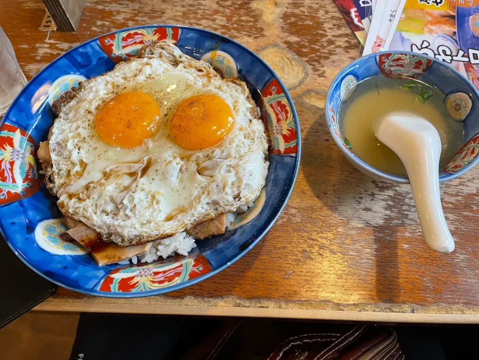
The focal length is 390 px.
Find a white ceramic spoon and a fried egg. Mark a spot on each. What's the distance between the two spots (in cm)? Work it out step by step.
White ceramic spoon: at (420, 172), depth ≈ 29.4 cm
Fried egg: at (156, 148), depth ≈ 33.4 cm
Gap across the image ≈ 21.0 cm
Depth gap = 33.4 − 29.4 = 4.0 cm
Straight-line distance = √(gap across the image² + depth gap²) = √(21.0² + 4.0²) = 21.4 cm
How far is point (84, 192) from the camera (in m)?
0.32
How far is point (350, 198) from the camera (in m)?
0.35
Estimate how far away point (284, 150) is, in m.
0.33
